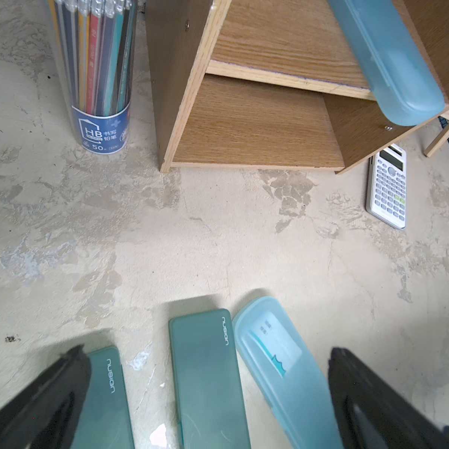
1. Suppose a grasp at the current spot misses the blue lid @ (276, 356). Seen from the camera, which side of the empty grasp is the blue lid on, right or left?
right
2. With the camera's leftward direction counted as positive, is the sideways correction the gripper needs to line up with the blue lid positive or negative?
negative
